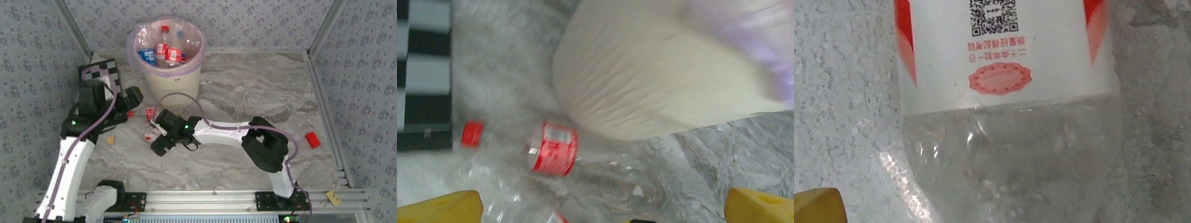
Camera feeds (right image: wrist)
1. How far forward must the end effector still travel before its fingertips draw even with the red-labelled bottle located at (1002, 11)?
Approximately 14 mm.
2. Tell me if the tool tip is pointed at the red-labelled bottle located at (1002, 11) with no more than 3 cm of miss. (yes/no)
no
